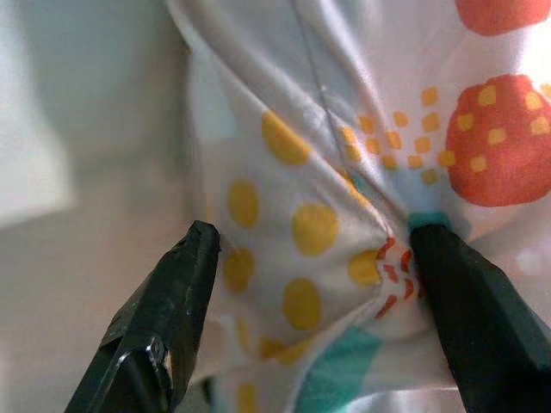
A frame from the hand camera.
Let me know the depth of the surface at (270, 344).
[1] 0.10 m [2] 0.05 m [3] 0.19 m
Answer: 1
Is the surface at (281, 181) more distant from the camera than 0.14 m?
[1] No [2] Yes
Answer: 1
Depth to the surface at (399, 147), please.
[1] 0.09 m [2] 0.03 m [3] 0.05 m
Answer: 1
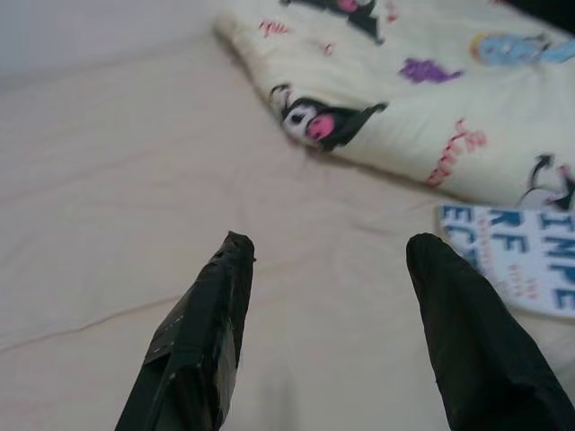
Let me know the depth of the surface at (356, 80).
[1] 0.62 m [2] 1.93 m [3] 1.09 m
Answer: 1
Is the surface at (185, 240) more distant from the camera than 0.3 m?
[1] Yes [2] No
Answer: 1
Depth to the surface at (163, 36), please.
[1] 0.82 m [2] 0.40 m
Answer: 1
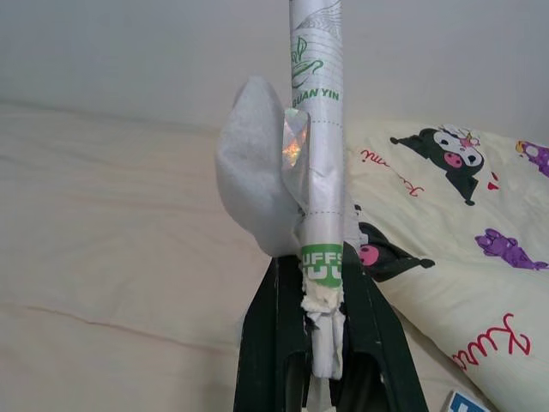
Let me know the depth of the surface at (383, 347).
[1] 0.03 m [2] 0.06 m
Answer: 2
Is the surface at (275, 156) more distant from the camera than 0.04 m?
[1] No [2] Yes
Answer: 2
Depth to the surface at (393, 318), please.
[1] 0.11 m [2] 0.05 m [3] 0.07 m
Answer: 3
